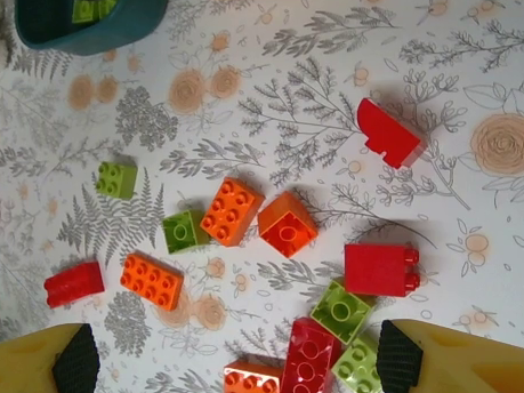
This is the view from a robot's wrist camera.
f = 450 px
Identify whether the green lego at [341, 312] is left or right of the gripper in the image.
right
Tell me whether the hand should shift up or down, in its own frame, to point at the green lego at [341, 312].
down
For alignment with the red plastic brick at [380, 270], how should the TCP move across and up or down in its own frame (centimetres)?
right 9.4 centimetres and down 10.4 centimetres
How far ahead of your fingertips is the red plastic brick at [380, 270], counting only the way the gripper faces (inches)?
6.3 inches
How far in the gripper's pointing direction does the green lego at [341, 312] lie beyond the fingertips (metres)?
0.168 metres
